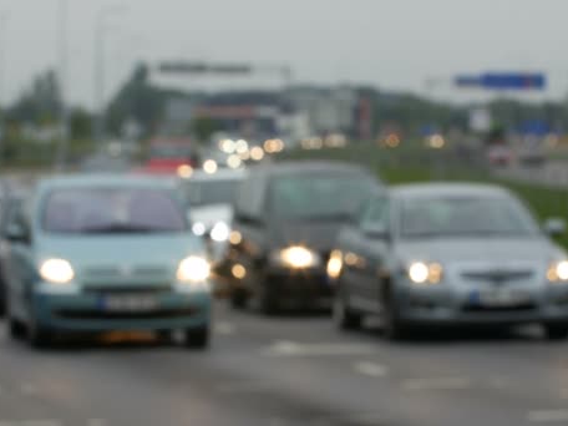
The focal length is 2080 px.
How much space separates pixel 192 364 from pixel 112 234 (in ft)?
8.03

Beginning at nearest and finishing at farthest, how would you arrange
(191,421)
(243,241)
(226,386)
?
(191,421), (226,386), (243,241)

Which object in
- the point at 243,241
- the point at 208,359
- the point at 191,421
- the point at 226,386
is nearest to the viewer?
the point at 191,421

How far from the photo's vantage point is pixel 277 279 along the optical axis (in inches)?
960

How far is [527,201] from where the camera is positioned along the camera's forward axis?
2387 inches

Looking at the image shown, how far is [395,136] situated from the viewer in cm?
6705

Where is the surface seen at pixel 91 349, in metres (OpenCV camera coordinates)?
(-1.78, 1.26, 19.32)

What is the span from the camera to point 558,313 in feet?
63.1

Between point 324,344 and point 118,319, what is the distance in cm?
216

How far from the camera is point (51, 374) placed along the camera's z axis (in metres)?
16.7

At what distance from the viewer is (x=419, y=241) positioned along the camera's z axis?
790 inches

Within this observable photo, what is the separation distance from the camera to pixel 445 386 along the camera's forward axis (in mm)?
15153

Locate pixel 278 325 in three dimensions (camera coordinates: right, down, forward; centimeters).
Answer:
(-6, 123, 2281)

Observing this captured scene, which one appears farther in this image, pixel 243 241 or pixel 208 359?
pixel 243 241

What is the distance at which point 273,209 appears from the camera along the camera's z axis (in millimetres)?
24969

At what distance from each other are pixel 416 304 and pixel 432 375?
125 inches

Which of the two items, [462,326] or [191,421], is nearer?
[191,421]

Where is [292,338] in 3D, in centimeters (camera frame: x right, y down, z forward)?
(8, 124, 2072)

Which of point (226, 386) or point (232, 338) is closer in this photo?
point (226, 386)

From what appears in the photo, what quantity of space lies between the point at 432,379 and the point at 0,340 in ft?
20.0

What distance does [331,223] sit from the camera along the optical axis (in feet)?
81.5

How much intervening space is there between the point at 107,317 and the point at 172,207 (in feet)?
6.12

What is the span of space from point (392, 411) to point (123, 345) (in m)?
6.65
